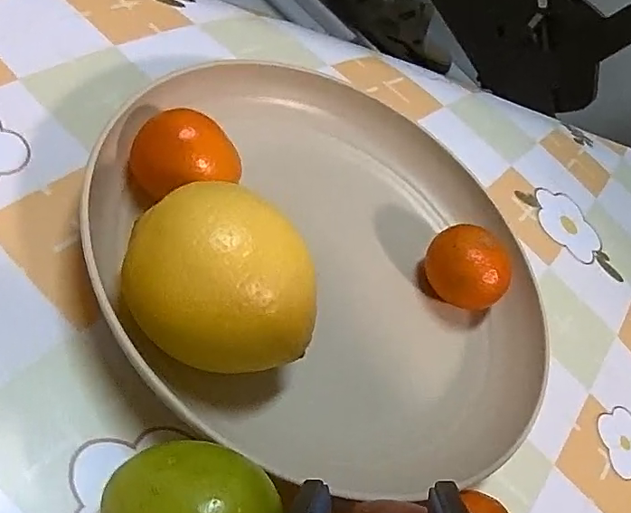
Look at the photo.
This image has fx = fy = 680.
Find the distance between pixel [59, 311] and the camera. It's about 0.211 m away.
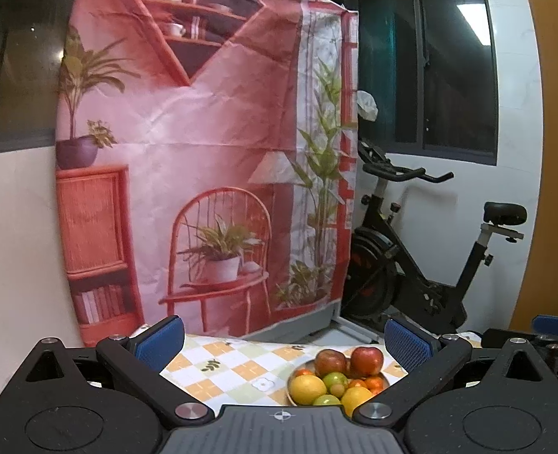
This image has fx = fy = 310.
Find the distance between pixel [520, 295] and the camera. It's about 0.766 m away.
